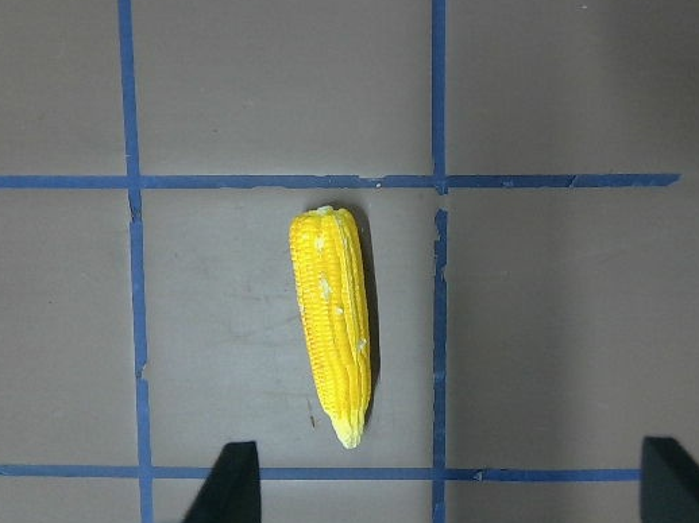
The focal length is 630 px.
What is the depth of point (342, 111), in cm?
48.3
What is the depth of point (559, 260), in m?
0.49
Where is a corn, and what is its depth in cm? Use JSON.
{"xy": [325, 240], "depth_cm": 44.8}
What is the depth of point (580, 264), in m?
0.49
